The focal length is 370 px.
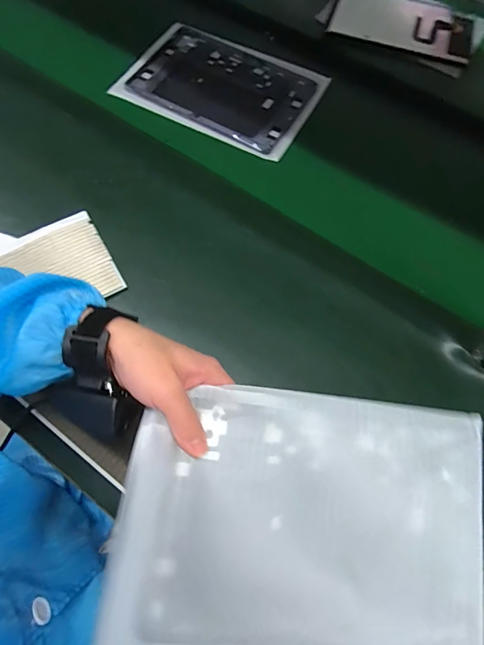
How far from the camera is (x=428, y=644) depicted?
10.87 inches

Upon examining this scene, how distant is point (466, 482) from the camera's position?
304 millimetres

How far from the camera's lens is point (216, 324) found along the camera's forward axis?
443 millimetres

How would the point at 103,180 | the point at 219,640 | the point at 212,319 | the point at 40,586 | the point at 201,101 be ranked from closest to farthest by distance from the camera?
the point at 219,640 < the point at 40,586 < the point at 212,319 < the point at 103,180 < the point at 201,101

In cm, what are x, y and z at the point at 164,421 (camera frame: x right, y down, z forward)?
(-5.8, 7.4, 27.6)

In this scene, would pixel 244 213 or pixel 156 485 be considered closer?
pixel 156 485

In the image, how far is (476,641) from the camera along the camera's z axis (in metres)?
0.280

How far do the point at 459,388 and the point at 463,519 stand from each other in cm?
15.1

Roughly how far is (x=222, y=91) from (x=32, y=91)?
13.80 inches

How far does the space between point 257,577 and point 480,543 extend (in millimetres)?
180

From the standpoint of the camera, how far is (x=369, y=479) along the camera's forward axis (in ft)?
0.972

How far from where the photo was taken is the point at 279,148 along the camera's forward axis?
0.538 meters

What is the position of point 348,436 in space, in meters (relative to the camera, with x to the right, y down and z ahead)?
(0.087, 0.093, 0.300)

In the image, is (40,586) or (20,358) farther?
(40,586)

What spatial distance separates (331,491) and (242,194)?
0.370m

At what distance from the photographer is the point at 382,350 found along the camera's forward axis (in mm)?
424

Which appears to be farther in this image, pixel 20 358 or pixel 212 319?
pixel 212 319

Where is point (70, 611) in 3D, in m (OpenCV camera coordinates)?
(-0.147, 0.248, 0.319)

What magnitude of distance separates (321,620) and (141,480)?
167 millimetres

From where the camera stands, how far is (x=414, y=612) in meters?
0.281

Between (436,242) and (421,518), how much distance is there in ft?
1.152

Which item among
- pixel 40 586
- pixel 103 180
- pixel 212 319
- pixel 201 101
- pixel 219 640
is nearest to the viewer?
pixel 219 640

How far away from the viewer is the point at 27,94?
659mm
